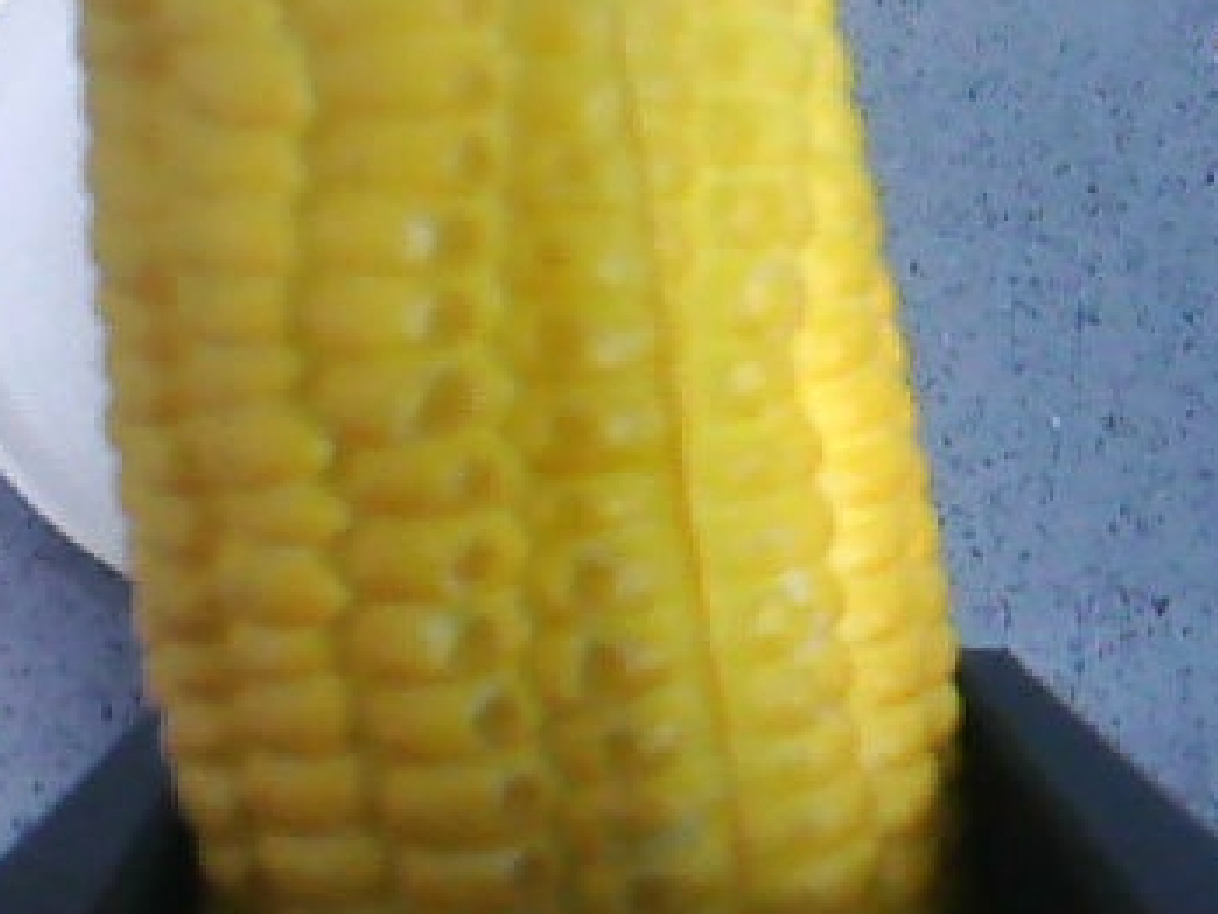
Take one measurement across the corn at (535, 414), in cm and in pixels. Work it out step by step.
Real span ≈ 4.4 cm
Edge pixels: (122, 469), (899, 366)
Span in the image = sqrt((899 - 122)^2 + (469 - 366)^2) = 784 px
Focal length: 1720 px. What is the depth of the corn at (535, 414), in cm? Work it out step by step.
Distance from the camera = focal length * real span / span in the image = 1720 * 4.4 / 784 = 9.7 cm
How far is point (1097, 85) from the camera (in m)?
0.438
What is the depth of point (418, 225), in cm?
8.7
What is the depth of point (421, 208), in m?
0.087
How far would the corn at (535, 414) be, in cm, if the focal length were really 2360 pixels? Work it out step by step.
Distance from the camera = focal length * real span / span in the image = 2360 * 4.4 / 784 = 13.2 cm
